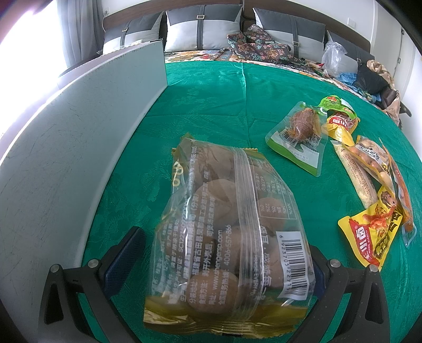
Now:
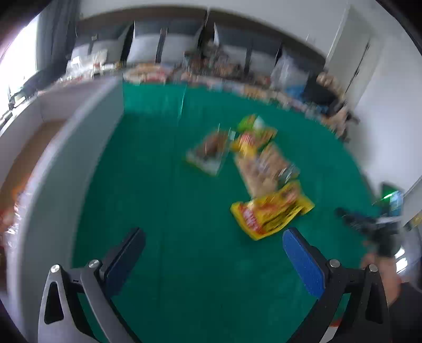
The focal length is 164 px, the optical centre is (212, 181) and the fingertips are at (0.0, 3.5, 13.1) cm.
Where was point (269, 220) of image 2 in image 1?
[380, 241]
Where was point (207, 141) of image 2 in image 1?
[296, 118]
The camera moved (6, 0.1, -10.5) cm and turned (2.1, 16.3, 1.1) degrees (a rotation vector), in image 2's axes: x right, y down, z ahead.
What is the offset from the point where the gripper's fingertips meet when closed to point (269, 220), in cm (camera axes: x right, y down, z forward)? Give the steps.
Match in image 1: (380, 241)
Lens distortion: too large to triangulate
Depth by eye ≈ 23.0 cm
Right of the camera ≈ 8.5 cm
Down from the camera ≈ 5.9 cm
From the fingertips = (right, down, depth) − fingertips = (8.5, 5.9, 23.0) − (0.0, 3.5, 13.1) = (8.5, 2.4, 9.9) cm
Is that point where the fingertips would close? no
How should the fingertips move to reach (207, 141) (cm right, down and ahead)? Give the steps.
Match in image 1: (296, 118)
Lens distortion: too large to triangulate
Depth by eye ≈ 30.3 cm
Right of the camera ≈ -1.0 cm
Down from the camera ≈ -7.6 cm
From the fingertips = (right, down, depth) − fingertips = (-1.0, -7.6, 30.3) − (0.0, 3.5, 13.1) = (-1.0, -11.1, 17.2) cm
Is that point where the fingertips would close? no
